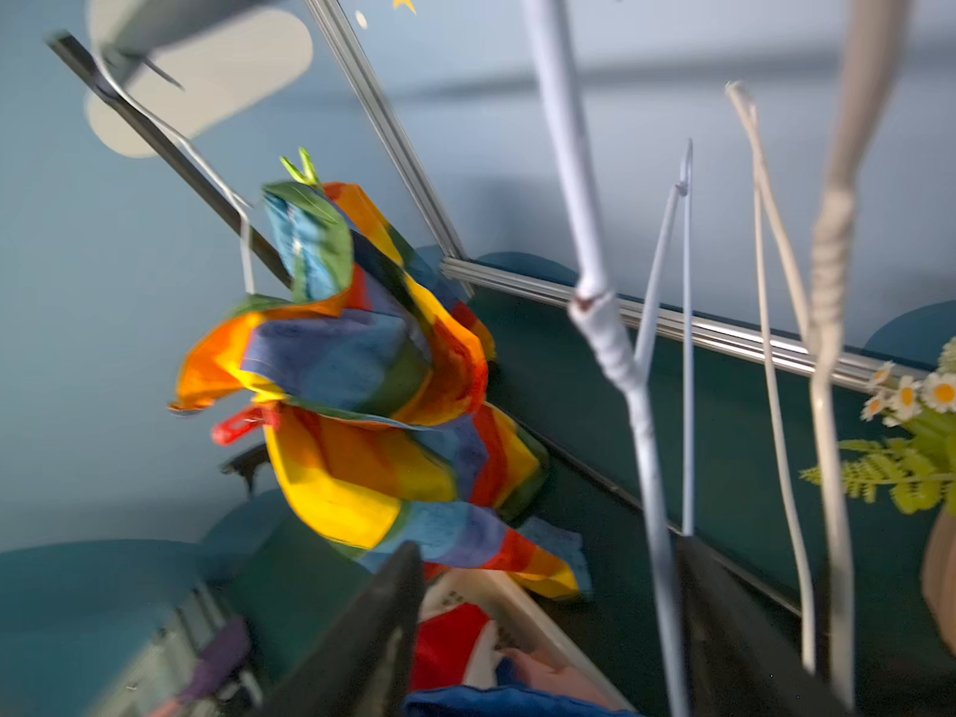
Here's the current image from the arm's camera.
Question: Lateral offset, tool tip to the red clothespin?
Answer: 18.0 centimetres to the left

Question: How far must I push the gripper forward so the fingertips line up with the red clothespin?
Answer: 14.0 centimetres

